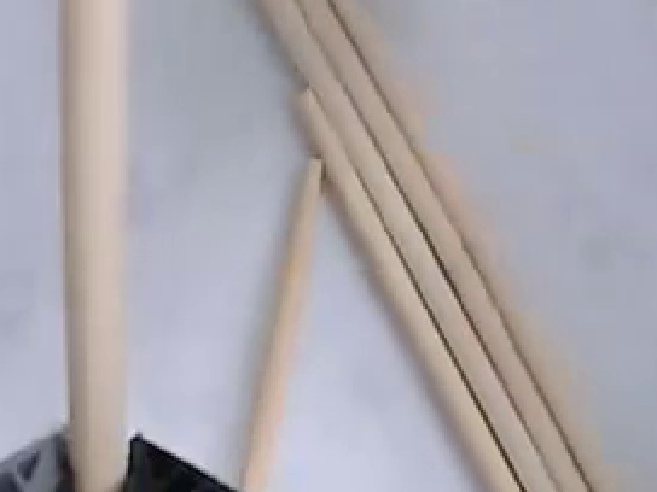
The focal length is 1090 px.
camera-nearest of the surface at (x=131, y=331) and the surface at (x=35, y=473): the surface at (x=35, y=473)
the surface at (x=566, y=481) depth estimate: 27 centimeters
the surface at (x=506, y=191) depth estimate: 27 centimeters
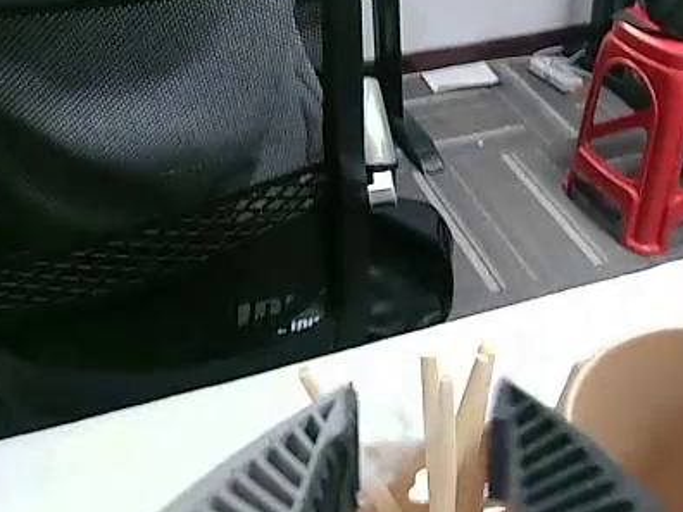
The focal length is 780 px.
camera-nearest of the surface at (x=656, y=61) and the surface at (x=549, y=199): the surface at (x=656, y=61)
the surface at (x=314, y=433) depth estimate: 12 centimeters
the surface at (x=399, y=433) depth estimate: 45 centimeters
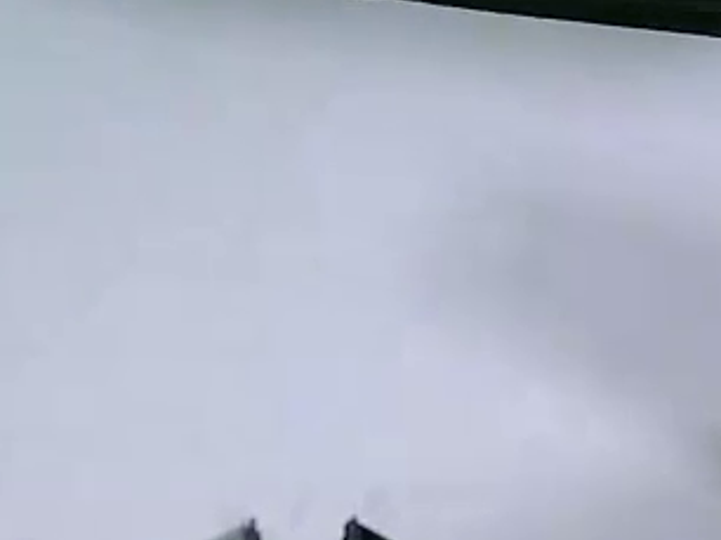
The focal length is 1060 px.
camera-nearest of the surface at (x=149, y=251) and the surface at (x=8, y=439): the surface at (x=8, y=439)
the surface at (x=484, y=36) depth estimate: 47 centimeters
the surface at (x=276, y=142) depth estimate: 41 centimeters
